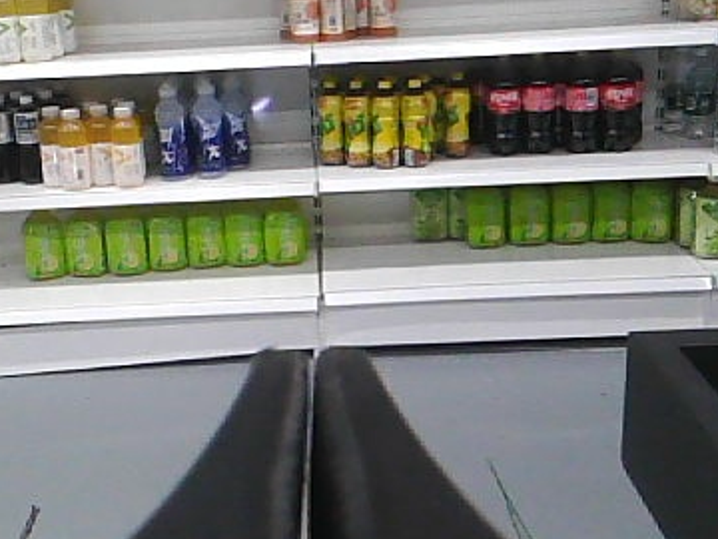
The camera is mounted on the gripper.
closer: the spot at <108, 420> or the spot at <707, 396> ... The spot at <707, 396>
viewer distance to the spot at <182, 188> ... 2.25 m
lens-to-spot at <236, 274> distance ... 2.44 m
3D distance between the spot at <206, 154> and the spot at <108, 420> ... 0.63 m
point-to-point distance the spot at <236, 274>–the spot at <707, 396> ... 1.90 m
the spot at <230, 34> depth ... 2.42 m
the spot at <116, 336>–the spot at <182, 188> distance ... 0.38 m
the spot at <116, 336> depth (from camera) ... 2.29 m
